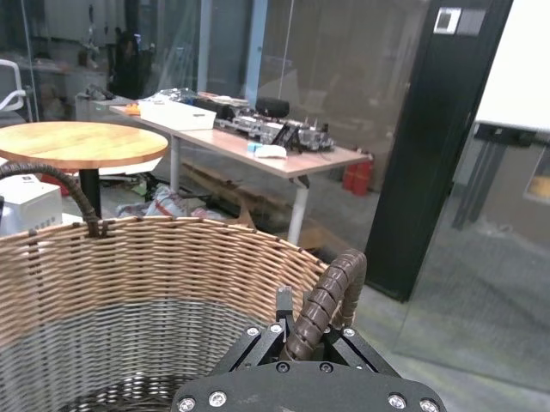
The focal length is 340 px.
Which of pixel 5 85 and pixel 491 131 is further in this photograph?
pixel 5 85

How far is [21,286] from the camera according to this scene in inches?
13.16

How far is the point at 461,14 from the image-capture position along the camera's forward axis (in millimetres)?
1360

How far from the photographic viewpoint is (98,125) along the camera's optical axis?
1465mm

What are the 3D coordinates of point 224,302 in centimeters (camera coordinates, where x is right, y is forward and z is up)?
(-6.5, 44.2, -12.3)

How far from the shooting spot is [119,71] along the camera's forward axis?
11.519 ft

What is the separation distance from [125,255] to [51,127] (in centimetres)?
124.3

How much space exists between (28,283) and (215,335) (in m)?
0.224

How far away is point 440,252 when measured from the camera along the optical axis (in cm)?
132.6

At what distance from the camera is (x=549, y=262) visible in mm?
1168

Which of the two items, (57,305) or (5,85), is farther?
(5,85)

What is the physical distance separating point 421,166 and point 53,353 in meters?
1.591

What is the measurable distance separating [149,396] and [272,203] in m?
1.980

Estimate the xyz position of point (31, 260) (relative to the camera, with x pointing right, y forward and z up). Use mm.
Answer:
(-245, 337, -53)

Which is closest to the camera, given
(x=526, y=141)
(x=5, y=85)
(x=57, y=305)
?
(x=57, y=305)

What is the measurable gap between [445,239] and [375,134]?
0.740m

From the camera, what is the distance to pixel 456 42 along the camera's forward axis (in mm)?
1392

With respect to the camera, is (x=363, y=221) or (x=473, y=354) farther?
(x=363, y=221)

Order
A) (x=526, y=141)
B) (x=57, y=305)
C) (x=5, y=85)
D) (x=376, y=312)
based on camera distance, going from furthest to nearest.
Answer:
(x=5, y=85), (x=376, y=312), (x=526, y=141), (x=57, y=305)

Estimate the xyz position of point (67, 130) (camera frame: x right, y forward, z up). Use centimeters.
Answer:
(-81.3, 131.7, 30.2)

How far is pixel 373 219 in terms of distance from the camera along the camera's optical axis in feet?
5.951

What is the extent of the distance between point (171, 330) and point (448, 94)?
4.920ft

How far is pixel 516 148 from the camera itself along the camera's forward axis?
110.2 cm
